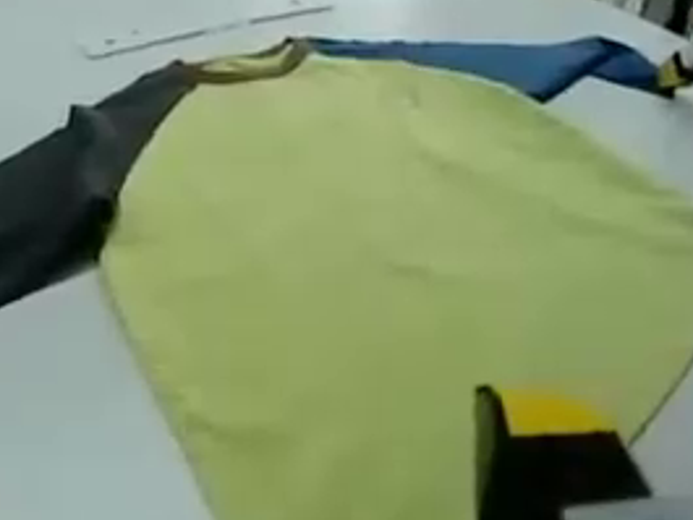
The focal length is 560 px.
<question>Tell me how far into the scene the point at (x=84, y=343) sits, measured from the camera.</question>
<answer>I'd estimate 0.238 m.</answer>
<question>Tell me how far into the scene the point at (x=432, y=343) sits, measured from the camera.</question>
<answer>I'd estimate 0.260 m.</answer>
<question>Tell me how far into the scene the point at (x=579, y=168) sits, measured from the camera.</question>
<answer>I'd estimate 0.378 m.</answer>
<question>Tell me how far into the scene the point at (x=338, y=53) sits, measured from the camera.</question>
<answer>I'd estimate 0.490 m.</answer>
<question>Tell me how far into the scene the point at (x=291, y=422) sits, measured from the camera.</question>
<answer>I'd estimate 0.224 m.</answer>
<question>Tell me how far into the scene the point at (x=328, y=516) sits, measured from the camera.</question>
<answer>I'd estimate 0.196 m.</answer>
